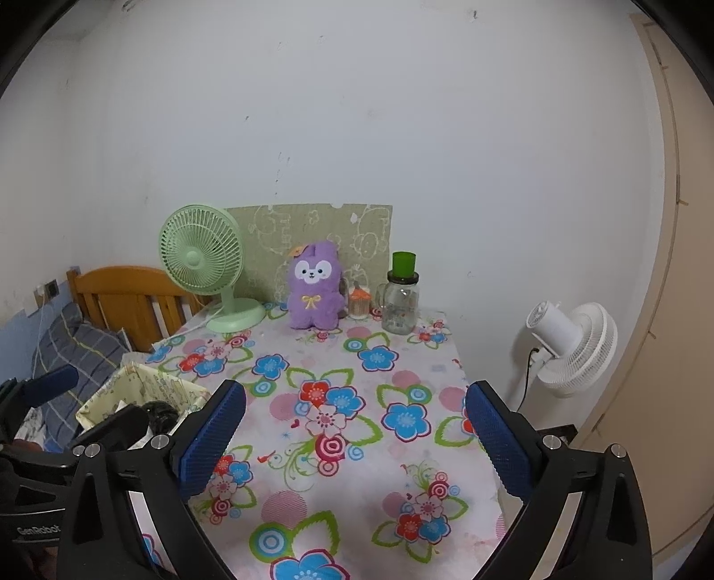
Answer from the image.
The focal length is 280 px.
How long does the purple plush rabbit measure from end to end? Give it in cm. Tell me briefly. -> Probably 22.0 cm.
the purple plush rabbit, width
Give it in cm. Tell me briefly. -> It's about 12.5 cm across.
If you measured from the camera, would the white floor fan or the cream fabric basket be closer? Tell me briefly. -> The cream fabric basket is nearer.
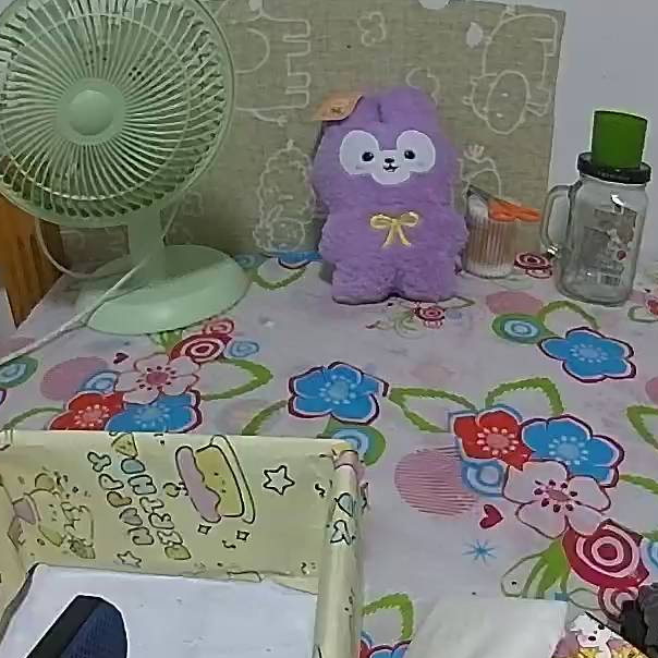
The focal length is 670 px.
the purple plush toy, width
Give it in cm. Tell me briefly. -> It's about 13.1 cm across.
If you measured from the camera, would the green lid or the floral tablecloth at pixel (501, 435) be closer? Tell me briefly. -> The floral tablecloth is nearer.
